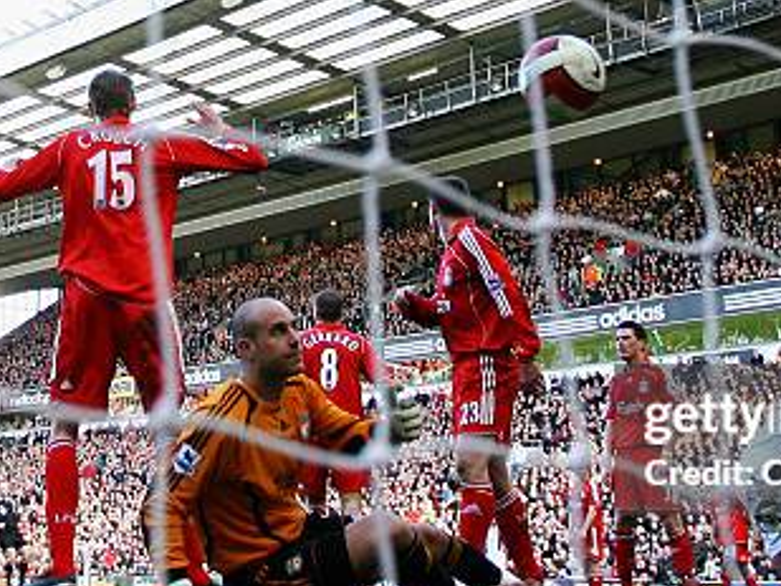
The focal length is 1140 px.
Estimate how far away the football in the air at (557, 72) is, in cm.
443.0
